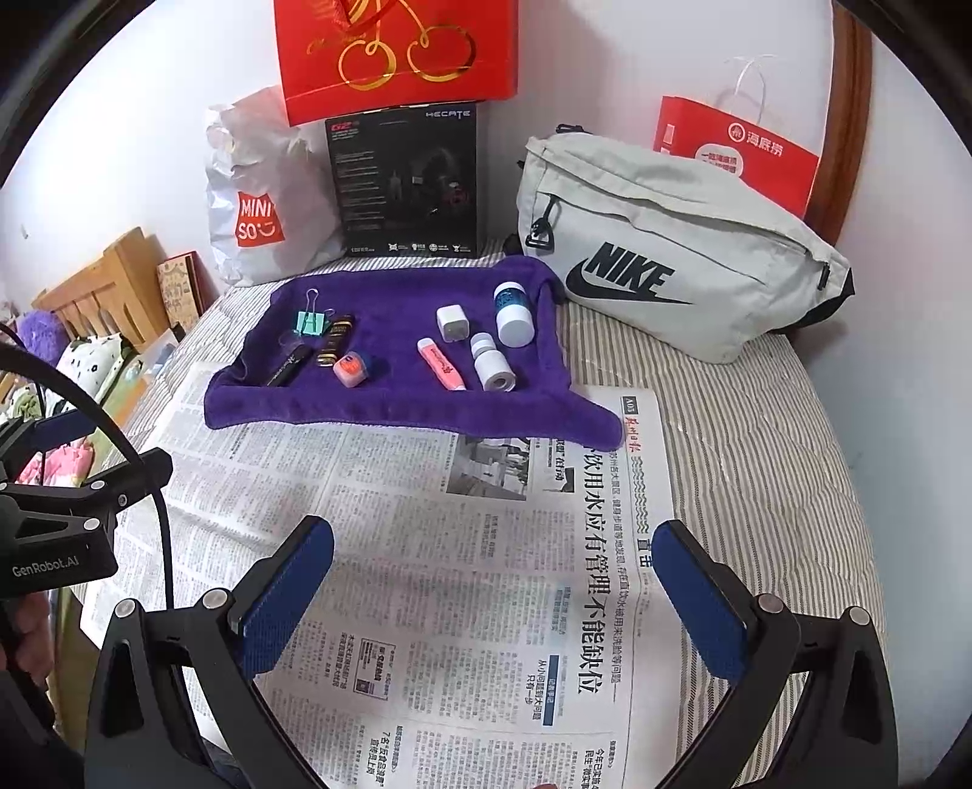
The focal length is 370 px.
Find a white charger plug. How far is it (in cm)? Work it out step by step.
Pixel: (452, 324)
Endpoints: (449, 305), (457, 341)
Span in pixels = sqrt((457 - 449)^2 + (341 - 305)^2) = 37 px
Actual span: about 3.9 cm
Depth = focal length * actual span / span in pixels = 370 * 3.9 / 37 = 39.0 cm
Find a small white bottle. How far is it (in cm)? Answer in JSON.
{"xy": [491, 362], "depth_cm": 32.2}
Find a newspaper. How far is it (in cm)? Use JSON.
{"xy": [461, 546], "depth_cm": 24.7}
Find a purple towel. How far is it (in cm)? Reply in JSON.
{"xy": [389, 413], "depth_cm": 30.3}
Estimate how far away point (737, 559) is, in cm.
23.0
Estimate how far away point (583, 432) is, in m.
0.294
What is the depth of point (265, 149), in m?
0.321
